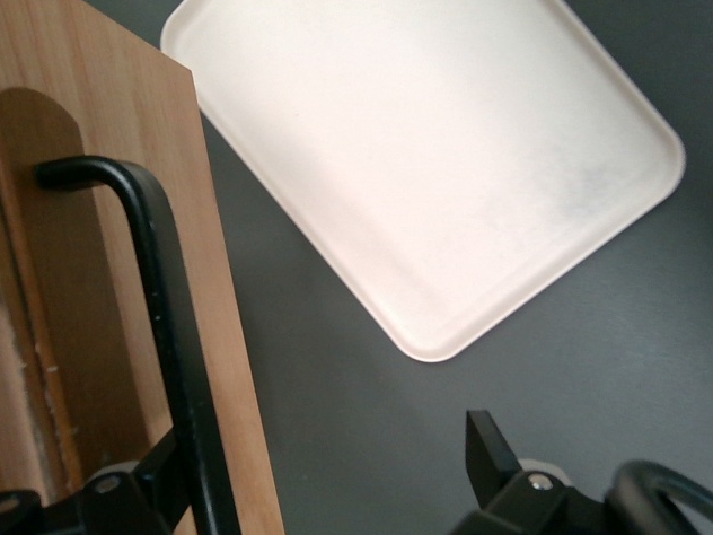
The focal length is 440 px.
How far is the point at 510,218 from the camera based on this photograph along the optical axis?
363 millimetres

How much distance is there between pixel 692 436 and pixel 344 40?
44.4 centimetres

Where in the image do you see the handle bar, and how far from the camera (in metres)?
(164, 291), 0.119 metres

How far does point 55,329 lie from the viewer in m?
0.12

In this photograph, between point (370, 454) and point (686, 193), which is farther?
point (370, 454)

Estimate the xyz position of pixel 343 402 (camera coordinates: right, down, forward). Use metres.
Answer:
(-0.012, 0.127, 0.409)

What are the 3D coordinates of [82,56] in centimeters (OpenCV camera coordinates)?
(-9.9, -7.7, 15.8)

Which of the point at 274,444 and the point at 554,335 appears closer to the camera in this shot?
the point at 554,335

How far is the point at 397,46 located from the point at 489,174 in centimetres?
13.1

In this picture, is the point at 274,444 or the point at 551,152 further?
the point at 274,444

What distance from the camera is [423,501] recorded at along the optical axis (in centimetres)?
40.7

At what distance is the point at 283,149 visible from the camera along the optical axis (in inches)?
15.24

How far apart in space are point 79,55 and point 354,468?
15.25 inches

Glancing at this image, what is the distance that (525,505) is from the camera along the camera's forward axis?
0.288 feet

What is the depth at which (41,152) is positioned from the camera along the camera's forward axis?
132 mm

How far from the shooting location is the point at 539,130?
0.35 m

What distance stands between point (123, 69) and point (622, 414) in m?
0.43

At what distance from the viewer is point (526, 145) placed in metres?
0.35
